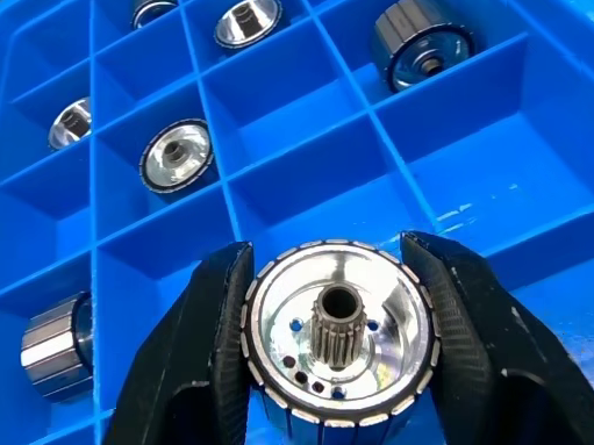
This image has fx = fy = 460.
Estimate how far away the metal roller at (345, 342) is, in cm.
8.8
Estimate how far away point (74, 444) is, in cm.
12.6
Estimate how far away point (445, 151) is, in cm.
16.3
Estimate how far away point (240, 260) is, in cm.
9.8
